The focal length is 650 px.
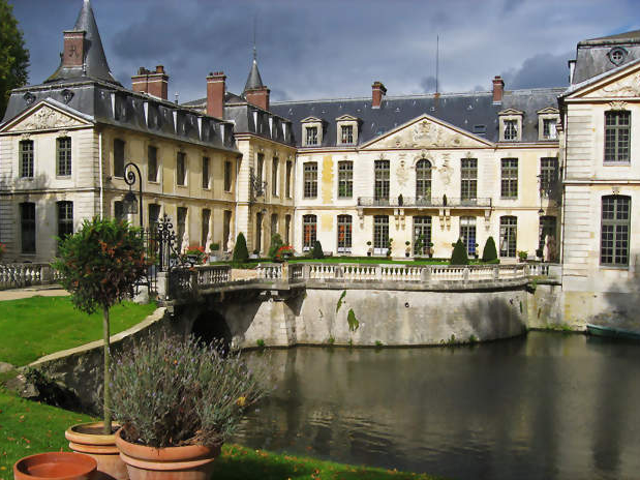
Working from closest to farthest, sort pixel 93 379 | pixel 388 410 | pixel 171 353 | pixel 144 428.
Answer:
pixel 144 428 < pixel 171 353 < pixel 93 379 < pixel 388 410

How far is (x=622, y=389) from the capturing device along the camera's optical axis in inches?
608

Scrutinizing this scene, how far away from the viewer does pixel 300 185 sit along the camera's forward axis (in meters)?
34.9

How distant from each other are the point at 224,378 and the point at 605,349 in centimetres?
1726

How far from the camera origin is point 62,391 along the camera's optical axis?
1027cm

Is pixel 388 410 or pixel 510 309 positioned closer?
pixel 388 410

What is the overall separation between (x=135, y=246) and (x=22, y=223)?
721 inches

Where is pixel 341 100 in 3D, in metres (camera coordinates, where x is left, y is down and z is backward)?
(-1.21, -7.76, -36.25)

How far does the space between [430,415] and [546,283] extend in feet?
35.3

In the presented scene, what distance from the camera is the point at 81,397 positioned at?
10686 mm

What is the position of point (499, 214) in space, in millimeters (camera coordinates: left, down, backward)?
(-8749, -1232, -31615)

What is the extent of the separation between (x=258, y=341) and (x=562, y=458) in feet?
35.0

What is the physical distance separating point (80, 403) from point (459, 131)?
25.0 metres

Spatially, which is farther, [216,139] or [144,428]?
[216,139]

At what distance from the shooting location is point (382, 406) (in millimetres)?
14246

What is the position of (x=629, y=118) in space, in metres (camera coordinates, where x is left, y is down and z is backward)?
(-10.18, -4.00, -21.42)

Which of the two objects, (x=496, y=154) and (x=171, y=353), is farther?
(x=496, y=154)

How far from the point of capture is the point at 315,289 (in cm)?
2059

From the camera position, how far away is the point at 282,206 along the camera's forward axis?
109 feet

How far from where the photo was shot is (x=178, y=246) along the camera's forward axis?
24081mm

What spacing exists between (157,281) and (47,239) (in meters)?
9.31

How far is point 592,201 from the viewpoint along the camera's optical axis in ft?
71.2

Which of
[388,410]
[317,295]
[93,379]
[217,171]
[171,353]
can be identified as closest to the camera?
[171,353]
